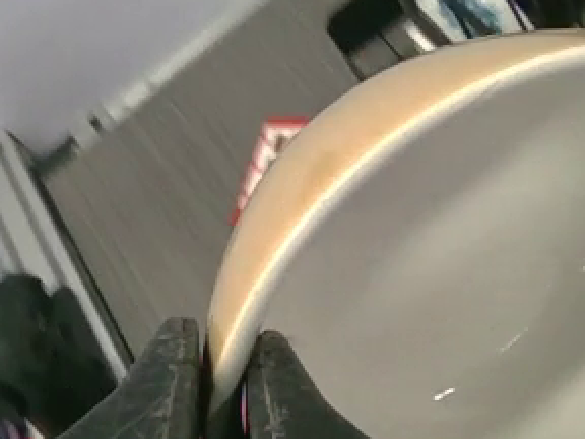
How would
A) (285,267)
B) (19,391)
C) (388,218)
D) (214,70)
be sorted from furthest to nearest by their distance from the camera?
(214,70) > (19,391) > (388,218) > (285,267)

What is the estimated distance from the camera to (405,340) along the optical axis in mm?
190

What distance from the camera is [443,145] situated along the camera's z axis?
169 mm

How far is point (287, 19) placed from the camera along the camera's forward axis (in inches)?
30.52

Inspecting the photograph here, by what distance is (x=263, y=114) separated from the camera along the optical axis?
0.73 metres

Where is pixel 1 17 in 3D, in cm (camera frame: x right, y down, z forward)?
(-26.3, -18.2, 77.8)

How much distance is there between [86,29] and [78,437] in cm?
78.6

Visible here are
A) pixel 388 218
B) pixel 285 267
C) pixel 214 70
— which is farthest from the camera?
pixel 214 70

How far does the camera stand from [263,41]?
2.543 feet

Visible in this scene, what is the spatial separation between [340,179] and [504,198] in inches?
2.88

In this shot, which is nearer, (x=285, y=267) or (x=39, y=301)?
(x=285, y=267)

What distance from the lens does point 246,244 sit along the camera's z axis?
130 mm

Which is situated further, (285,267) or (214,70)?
(214,70)

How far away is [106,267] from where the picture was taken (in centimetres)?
72.4

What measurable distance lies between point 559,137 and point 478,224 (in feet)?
0.08

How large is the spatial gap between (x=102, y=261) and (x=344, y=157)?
2.073ft

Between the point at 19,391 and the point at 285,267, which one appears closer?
the point at 285,267

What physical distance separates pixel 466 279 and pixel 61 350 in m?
0.46

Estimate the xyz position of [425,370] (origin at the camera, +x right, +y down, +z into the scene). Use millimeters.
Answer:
(29, 33, 193)

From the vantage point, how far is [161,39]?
2.887ft

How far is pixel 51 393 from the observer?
23.03 inches

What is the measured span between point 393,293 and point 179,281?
51.3 centimetres

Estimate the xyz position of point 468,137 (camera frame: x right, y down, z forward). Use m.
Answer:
(0.033, -0.016, 0.169)
